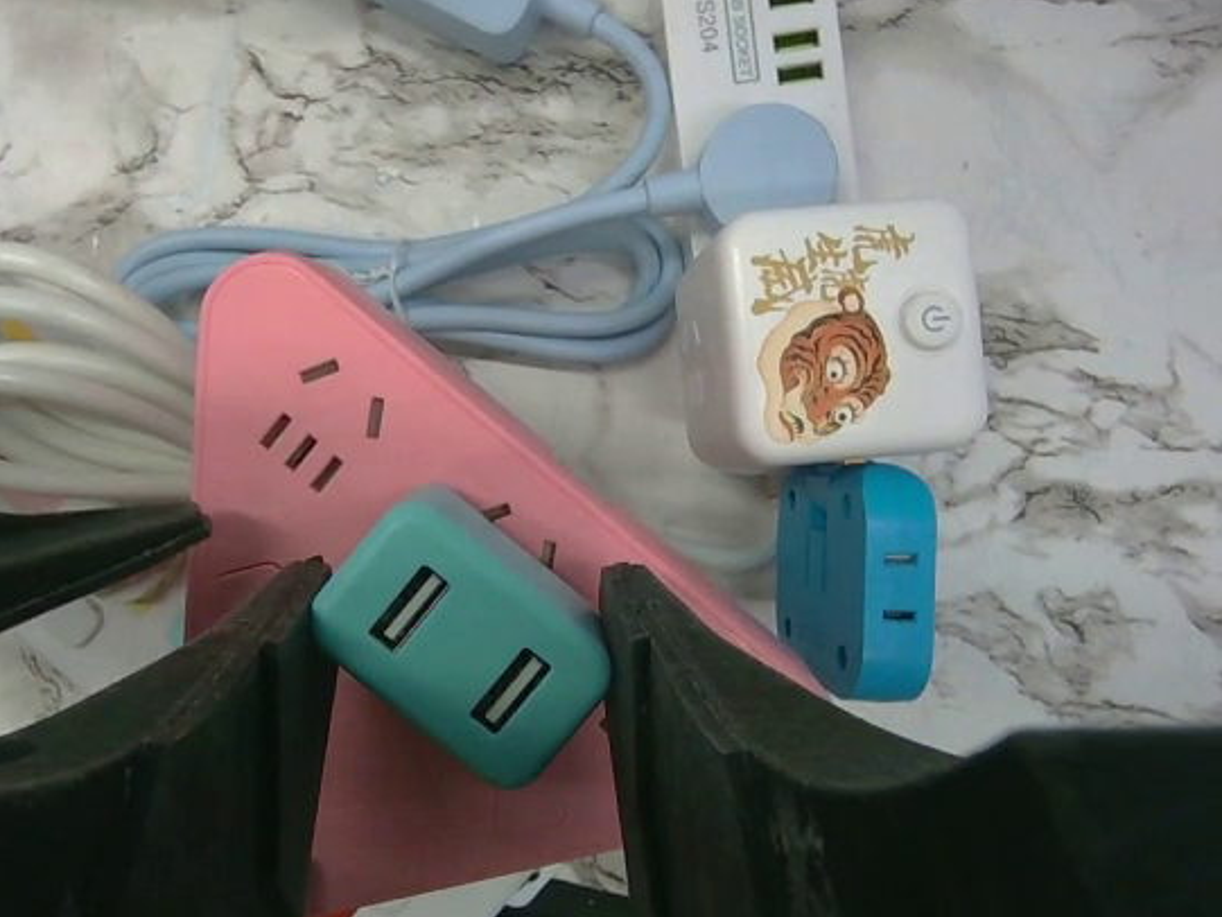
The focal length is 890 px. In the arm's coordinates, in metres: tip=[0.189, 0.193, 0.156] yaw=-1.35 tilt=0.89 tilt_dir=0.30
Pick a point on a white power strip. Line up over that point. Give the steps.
White power strip: pixel (751, 1)
Where the gripper would land: (471, 587)
Error right in the image ≈ 0.069 m
Error up in the image ≈ 0.155 m
Image right, in the arm's axes = (cos(yaw), sin(yaw)) = (cos(-1.35), sin(-1.35)) = (0.219, -0.976)
Image up, in the arm's axes = (-sin(yaw), cos(yaw)) = (0.976, 0.219)
Move = error right × image right + error up × image up = 0.069 × (0.219, -0.976) + 0.155 × (0.976, 0.219) = (0.166, -0.033) m
Target = tip + move = (0.189, 0.193) + (0.166, -0.033) = (0.355, 0.160) m
Distance to move = √(0.166² + (-0.033)²) = 0.169 m
Lined up before the move (within 0.02 m)? 0.169 ≥ 0.02, so no
